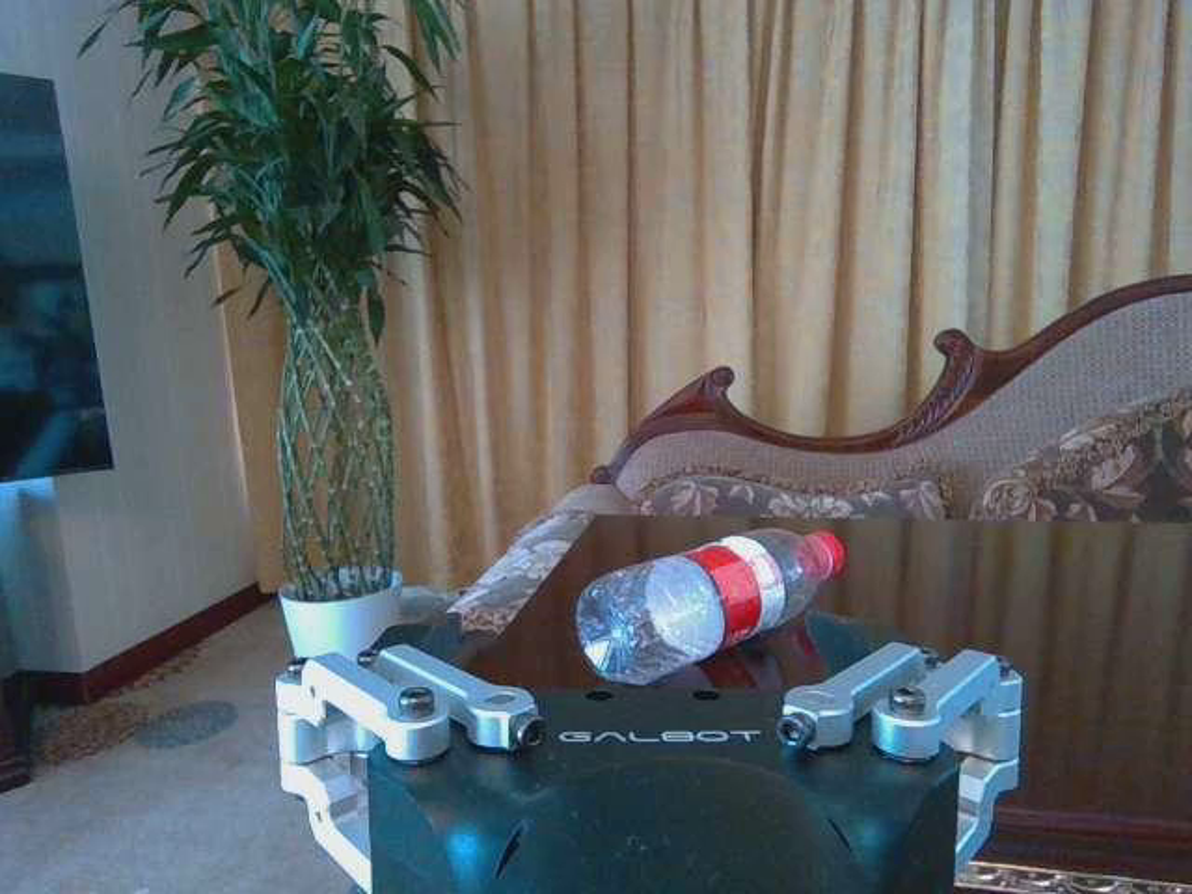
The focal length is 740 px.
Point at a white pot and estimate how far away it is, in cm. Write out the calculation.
Location: (345, 624)
Endpoints: (286, 624), (397, 611)
Span in the image = sqrt((397 - 286)^2 + (624 - 611)^2) = 112 px
True span: about 28.2 cm
Depth = focal length * true span / span in the image = 740 * 28.2 / 112 = 186.3 cm
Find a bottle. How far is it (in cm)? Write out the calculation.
Location: (656, 615)
Endpoints: (692, 550), (733, 643)
Span in the image = sqrt((733 - 692)^2 + (643 - 550)^2) = 102 px
True span: about 5.7 cm
Depth = focal length * true span / span in the image = 740 * 5.7 / 102 = 41.4 cm
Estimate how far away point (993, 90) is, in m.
2.133
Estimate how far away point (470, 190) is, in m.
2.422
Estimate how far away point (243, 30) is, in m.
1.694
